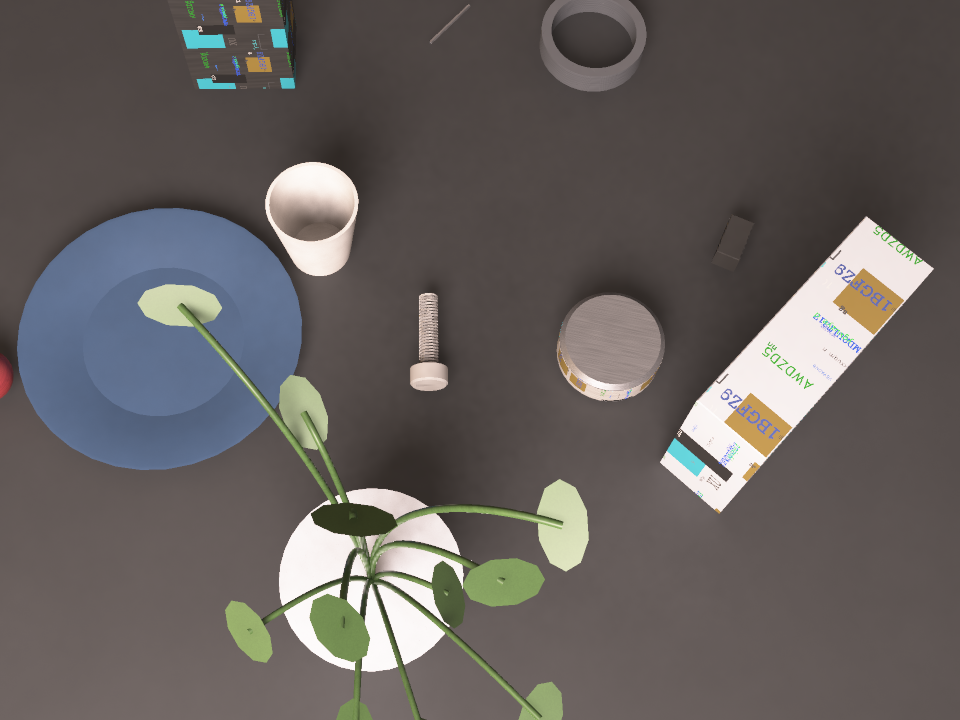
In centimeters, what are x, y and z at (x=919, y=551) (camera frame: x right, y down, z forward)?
(34.6, 15.1, 102.4)

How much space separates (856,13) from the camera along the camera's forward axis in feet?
3.939

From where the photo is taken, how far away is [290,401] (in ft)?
2.363

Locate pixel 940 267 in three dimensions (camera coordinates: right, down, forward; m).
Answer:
(0.394, -0.079, 1.112)

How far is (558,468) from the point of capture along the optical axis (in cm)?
103.7

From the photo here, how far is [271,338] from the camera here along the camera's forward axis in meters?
1.055

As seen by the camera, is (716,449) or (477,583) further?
(716,449)

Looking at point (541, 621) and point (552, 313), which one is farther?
point (552, 313)

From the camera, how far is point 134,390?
1043mm

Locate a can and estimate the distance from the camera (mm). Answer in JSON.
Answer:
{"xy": [610, 346], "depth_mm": 1038}

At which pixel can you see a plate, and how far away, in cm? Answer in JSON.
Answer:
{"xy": [147, 366], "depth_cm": 105.1}

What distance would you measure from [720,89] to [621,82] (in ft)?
0.294

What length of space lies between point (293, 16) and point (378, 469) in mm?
416

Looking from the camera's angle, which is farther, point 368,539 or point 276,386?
point 276,386

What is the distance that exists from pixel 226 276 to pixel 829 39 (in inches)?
23.07

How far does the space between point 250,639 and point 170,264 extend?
1.326ft

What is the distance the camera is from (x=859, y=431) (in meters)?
1.057

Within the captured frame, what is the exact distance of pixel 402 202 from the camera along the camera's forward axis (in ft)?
3.660

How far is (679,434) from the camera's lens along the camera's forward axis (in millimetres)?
966
